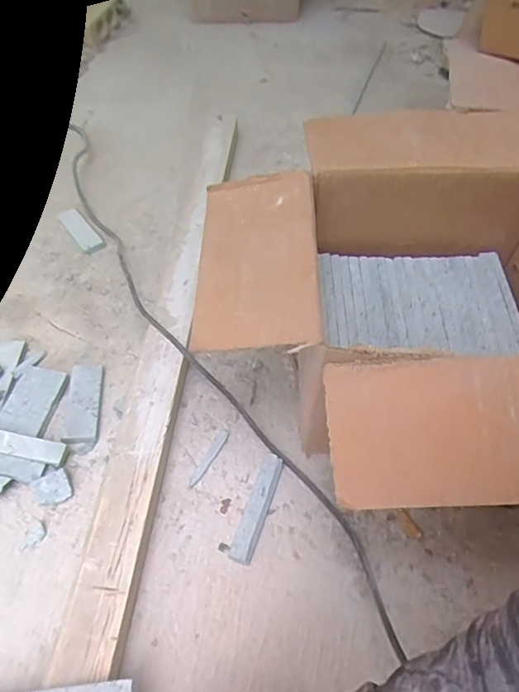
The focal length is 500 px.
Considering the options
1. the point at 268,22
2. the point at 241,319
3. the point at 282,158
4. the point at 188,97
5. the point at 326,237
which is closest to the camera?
the point at 241,319

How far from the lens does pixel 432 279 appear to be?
56.9cm

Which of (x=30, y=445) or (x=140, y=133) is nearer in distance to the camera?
(x=30, y=445)

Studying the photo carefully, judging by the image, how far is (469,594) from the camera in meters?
0.476

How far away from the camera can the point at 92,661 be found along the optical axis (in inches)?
15.89

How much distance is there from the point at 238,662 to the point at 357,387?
0.867 feet

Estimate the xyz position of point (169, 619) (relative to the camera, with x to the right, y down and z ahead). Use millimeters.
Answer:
(-82, 249, 457)

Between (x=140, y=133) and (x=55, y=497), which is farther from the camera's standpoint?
(x=140, y=133)

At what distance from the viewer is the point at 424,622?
46.2 centimetres

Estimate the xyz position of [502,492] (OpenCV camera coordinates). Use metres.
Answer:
(0.172, 0.104, 0.356)

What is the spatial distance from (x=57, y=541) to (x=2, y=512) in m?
0.068

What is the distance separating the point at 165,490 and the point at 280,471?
124 mm

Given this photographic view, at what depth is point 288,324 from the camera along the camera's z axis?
40.5cm

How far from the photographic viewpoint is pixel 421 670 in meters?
0.230

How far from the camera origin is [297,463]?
555 millimetres

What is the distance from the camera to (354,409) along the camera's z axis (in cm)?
39.4

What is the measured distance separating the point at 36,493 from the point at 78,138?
677mm

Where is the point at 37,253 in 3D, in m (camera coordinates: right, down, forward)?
(-0.331, -0.139, 0.750)

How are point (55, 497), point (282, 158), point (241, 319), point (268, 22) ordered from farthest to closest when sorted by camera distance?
point (268, 22)
point (282, 158)
point (55, 497)
point (241, 319)

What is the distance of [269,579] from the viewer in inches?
18.88

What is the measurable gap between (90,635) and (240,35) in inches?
48.27

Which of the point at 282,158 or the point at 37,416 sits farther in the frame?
the point at 282,158

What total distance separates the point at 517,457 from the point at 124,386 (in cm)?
42.9
